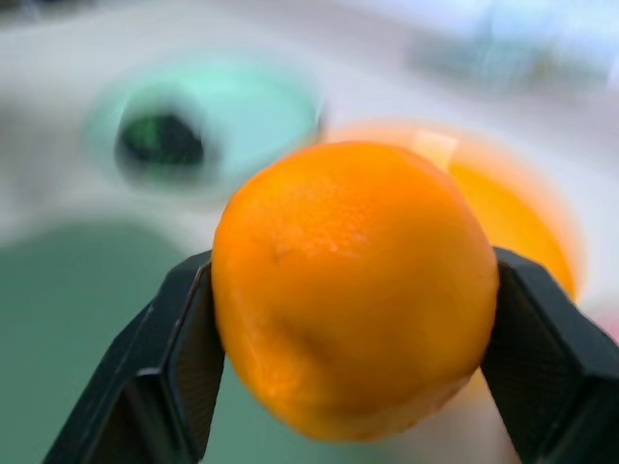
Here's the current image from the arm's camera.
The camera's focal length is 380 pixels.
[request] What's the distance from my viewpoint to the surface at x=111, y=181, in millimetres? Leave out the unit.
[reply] 302
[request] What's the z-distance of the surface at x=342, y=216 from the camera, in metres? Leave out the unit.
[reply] 0.067
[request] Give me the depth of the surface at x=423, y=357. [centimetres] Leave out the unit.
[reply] 6.5
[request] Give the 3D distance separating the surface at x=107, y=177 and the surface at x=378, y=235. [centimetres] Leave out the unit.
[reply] 29.8
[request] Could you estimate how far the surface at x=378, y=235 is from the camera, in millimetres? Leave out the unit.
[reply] 65
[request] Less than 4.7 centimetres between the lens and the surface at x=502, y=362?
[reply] no
